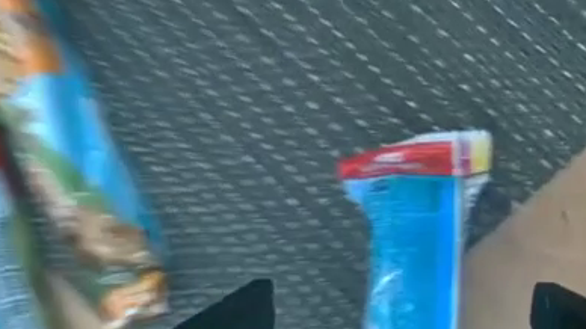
Estimate how far from the lens the blue bar seen at x=413, y=314 is. Reply in plain English. That's 11.0 cm.
Tell me how to nudge the arm so it's aiming right at the blue bar seen at x=413, y=314. Reply in plain English. I'd say 0.0 cm right and 0.2 cm down.
